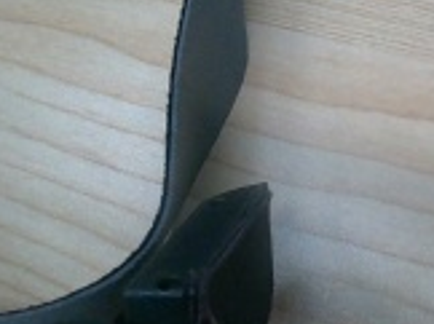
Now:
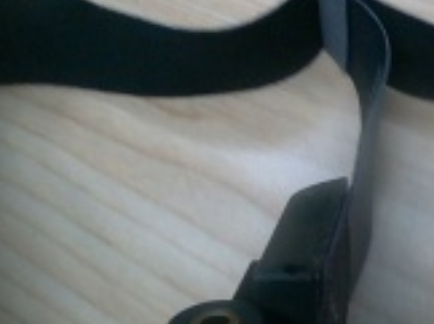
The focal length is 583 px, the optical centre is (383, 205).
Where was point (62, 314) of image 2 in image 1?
out of view
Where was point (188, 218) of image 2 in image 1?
[41, 70]
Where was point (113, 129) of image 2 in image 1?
out of view
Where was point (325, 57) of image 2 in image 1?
out of view
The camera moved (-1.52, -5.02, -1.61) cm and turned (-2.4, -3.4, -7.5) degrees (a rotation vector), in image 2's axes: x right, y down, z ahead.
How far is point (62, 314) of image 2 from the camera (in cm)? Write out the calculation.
In image 1: out of view, so can't triangulate
Depth ≈ 14.2 cm
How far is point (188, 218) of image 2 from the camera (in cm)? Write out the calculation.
In image 1: (41, 70)
Lens distortion: small
Corrected for the turn = (41, 70) rotated by (2.4, 3.4, 7.5) degrees = (104, 8)
Disparity in y = 8 - 218 = -210 px
Pixels from centre = 8 - 205 = -197 px
Depth = (focal length · move down - pixels from centre · move ahead) / disparity = (583 · (-5.02) - (-197) · (-1.61)) / (-210) = (-2926.66 - 317.17) / (-210) = -3243.83 / (-210) = 15.4 cm
